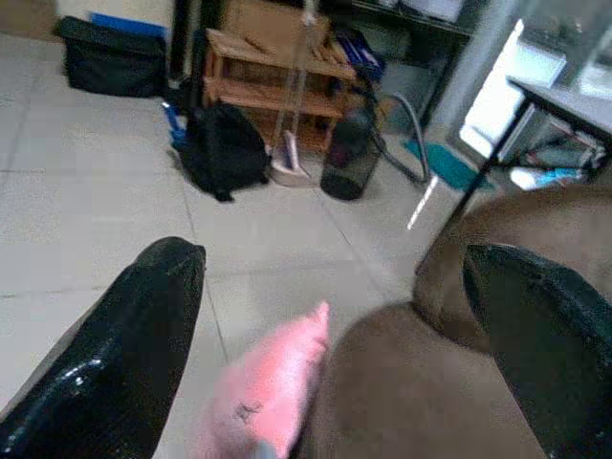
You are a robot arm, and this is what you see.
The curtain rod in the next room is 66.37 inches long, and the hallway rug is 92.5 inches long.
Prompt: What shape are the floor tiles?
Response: The floor tiles look rectangular, with straight edges.

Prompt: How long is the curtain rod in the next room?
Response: 66.37 inches

Prompt: Answer this for the image: the surface at x=176, y=257 closer to the camera than the surface at x=388, y=349?
Response: Yes.

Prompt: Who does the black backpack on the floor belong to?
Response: Can't tell from the photo.

Prompt: depth from camera for the pink pillow located at x=263, y=396
Use a full sentence.
Response: The range from the camera to the pink pillow located at x=263, y=396 is 57.9 cm.

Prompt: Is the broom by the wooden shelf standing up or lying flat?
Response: The broom is standing upright.

